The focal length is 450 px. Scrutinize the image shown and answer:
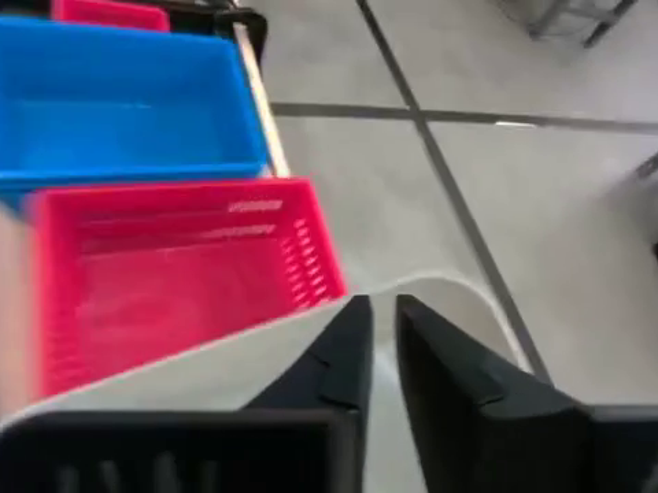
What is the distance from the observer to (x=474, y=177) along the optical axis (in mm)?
2090

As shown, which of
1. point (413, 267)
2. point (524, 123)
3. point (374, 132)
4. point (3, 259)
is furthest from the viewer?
point (524, 123)

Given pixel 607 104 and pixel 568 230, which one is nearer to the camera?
pixel 568 230

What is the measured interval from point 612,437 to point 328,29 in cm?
258.1

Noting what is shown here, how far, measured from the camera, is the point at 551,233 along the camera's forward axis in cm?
207.4

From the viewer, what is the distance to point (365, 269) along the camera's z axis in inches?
64.83

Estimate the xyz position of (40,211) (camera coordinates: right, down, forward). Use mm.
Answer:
(-156, -19, 248)

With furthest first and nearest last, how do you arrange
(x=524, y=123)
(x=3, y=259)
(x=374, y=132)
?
(x=524, y=123) > (x=374, y=132) > (x=3, y=259)

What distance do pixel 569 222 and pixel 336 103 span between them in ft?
4.226

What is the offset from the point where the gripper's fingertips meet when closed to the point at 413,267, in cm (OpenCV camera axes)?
(31.1, 6.4, 160.6)

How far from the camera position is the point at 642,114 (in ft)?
9.659

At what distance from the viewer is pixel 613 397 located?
1.688 m

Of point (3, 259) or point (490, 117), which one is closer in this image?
point (3, 259)

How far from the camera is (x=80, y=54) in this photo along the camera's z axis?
31.7 cm

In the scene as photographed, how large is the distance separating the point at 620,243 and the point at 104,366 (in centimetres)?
254.6

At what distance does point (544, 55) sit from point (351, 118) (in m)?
1.782

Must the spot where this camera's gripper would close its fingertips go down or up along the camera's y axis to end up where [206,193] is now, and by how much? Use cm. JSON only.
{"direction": "up", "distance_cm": 5.1}

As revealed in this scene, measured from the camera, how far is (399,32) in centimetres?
250.6

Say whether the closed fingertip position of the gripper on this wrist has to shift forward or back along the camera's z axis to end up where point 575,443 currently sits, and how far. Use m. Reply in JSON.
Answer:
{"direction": "back", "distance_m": 0.070}

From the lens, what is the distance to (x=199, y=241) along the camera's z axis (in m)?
0.325

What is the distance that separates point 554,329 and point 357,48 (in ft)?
5.492

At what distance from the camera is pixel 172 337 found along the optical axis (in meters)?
0.292

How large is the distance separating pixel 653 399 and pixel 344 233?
1441 millimetres

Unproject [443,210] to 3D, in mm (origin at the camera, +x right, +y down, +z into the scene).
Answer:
(498, -158, 1917)

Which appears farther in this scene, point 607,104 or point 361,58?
point 607,104

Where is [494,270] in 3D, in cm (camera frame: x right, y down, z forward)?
(69.1, 10.0, 183.0)

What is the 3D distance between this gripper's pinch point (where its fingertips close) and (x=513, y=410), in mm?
54
